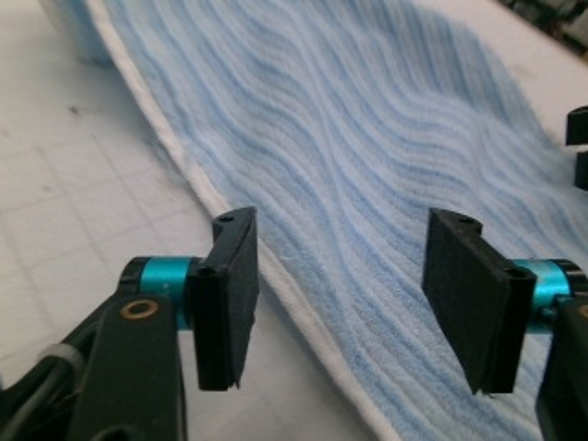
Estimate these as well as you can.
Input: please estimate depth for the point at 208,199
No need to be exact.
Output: 154 mm
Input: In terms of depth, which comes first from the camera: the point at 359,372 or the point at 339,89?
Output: the point at 359,372
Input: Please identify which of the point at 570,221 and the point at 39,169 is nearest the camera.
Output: the point at 39,169
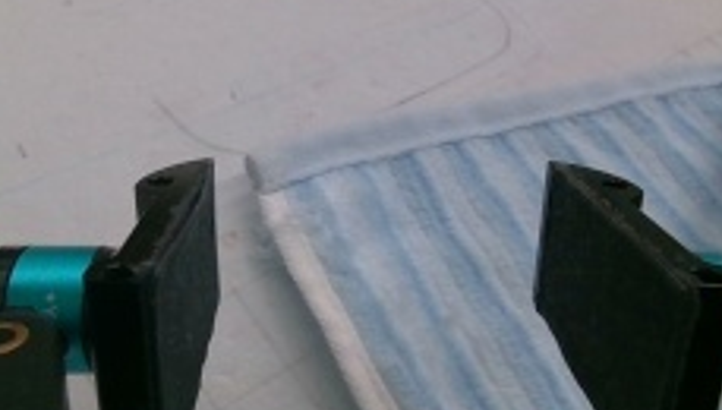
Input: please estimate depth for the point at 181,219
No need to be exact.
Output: 82 mm
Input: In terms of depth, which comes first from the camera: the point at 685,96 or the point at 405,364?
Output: the point at 405,364
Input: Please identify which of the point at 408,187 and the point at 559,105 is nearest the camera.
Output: the point at 408,187
